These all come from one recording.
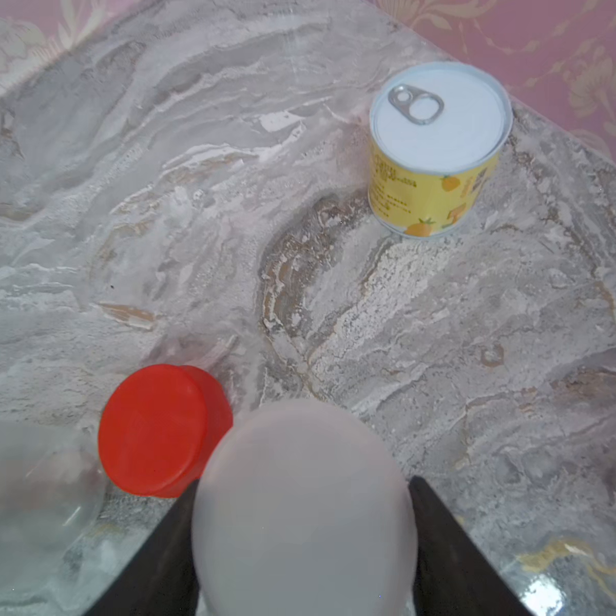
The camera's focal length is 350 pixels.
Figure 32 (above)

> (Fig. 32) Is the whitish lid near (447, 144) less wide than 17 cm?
yes
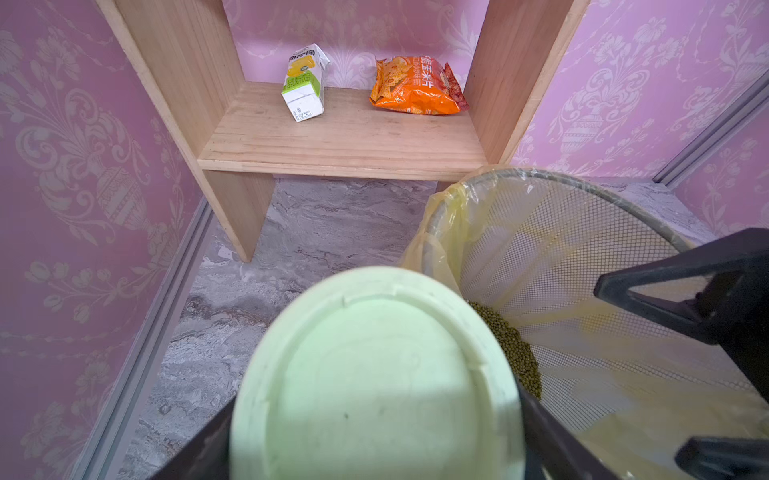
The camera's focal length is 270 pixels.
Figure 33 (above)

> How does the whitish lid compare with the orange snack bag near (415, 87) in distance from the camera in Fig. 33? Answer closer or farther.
closer
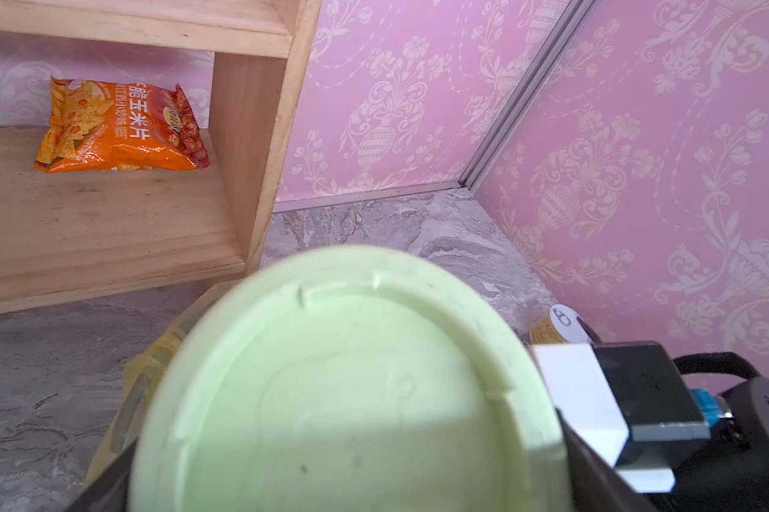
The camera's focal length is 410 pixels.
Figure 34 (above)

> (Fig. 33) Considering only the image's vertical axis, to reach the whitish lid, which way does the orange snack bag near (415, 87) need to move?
down
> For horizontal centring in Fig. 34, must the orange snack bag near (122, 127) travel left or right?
right
